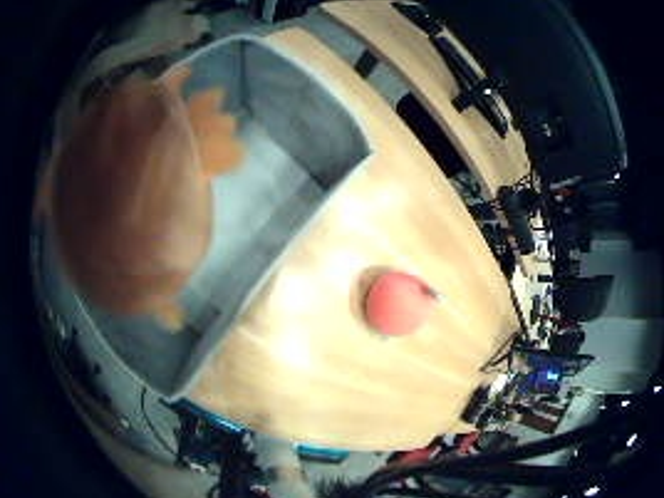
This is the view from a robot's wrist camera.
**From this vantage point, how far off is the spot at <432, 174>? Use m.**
0.401

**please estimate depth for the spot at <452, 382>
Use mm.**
454

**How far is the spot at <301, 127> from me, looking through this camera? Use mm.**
219

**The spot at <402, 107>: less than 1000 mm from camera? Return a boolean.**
True

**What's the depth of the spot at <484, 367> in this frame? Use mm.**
580

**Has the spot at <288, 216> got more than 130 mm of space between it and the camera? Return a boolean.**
True

